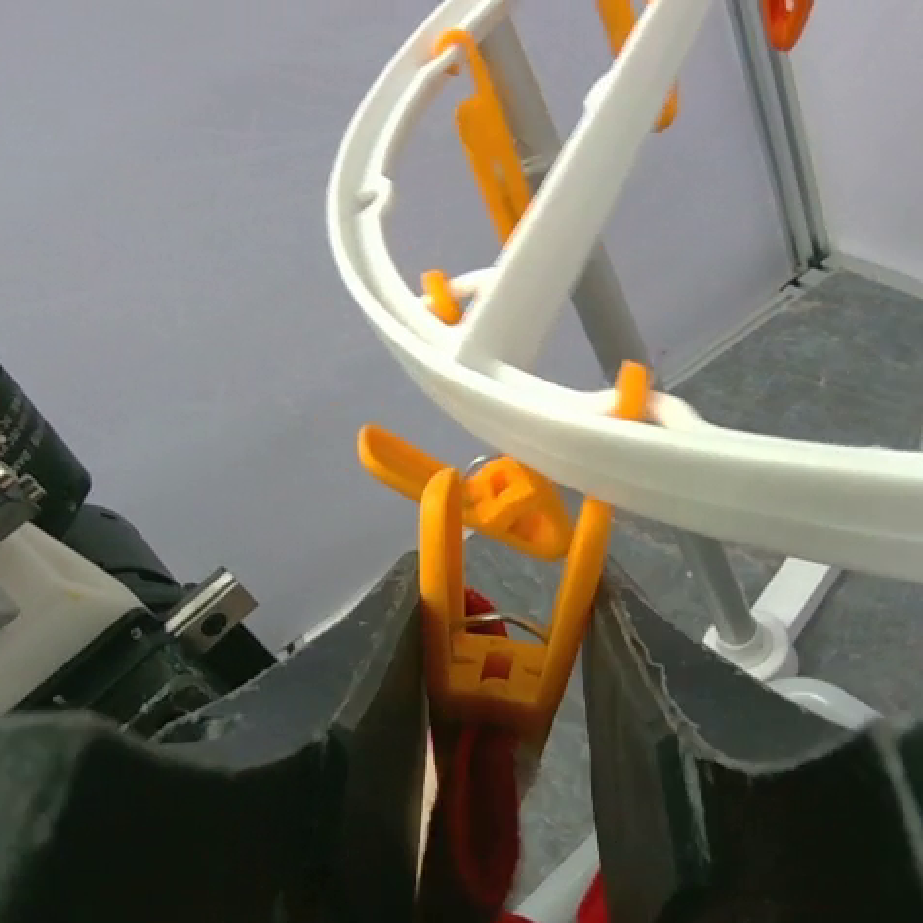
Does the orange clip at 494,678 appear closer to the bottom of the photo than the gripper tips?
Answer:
yes
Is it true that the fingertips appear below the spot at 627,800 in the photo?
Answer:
no
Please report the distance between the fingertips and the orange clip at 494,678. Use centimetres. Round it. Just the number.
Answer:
3
